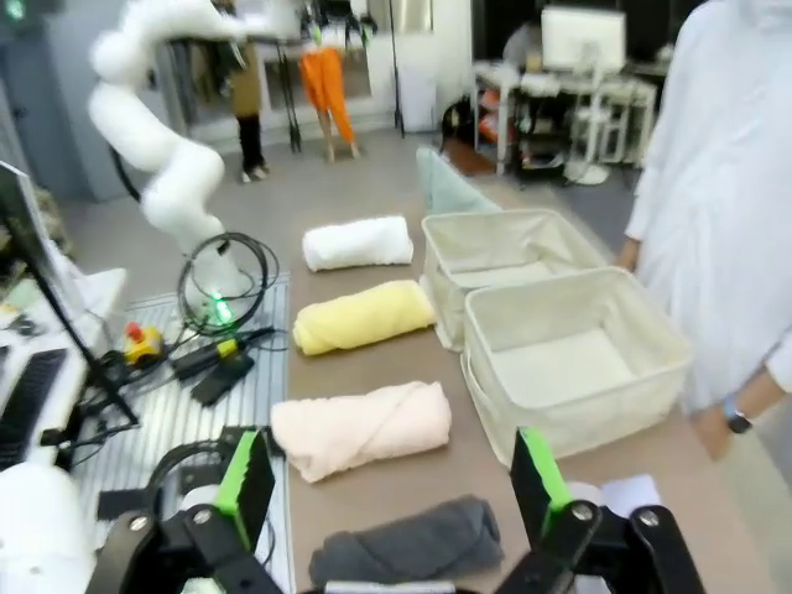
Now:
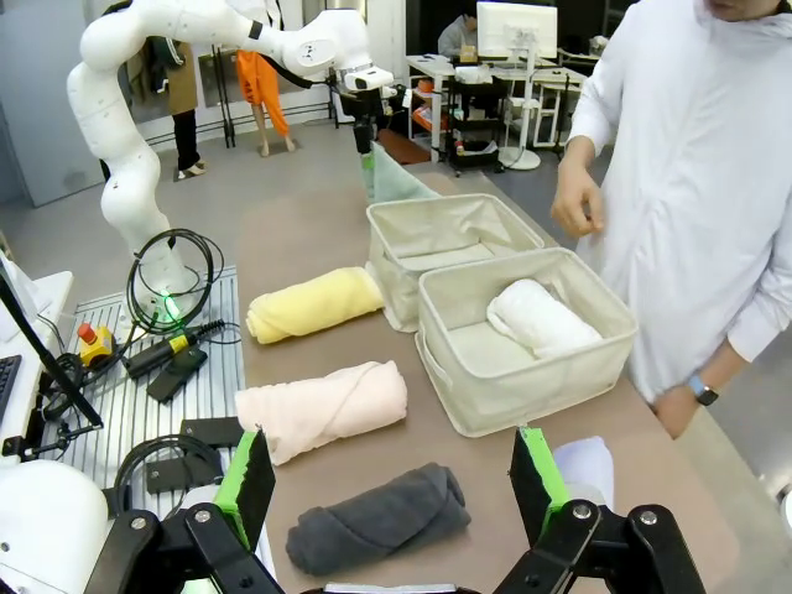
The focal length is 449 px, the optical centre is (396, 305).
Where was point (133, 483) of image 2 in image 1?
[166, 485]
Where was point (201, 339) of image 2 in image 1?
[250, 345]
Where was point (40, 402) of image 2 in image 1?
[83, 397]
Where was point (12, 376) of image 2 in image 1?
[56, 369]
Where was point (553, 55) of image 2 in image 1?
[620, 67]
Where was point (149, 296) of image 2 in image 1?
[200, 298]
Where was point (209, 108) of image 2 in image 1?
[275, 112]
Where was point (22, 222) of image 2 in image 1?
[84, 216]
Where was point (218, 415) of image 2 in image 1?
[260, 423]
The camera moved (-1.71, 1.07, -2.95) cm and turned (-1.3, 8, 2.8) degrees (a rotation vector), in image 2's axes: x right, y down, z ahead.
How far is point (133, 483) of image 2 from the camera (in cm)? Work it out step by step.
Match in image 1: (166, 485)
Lens distortion: too large to triangulate
Depth by eye ≈ 67.3 cm
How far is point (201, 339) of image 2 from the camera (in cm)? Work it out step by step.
Match in image 1: (250, 345)
Lens distortion: too large to triangulate
Depth by eye ≈ 96.0 cm
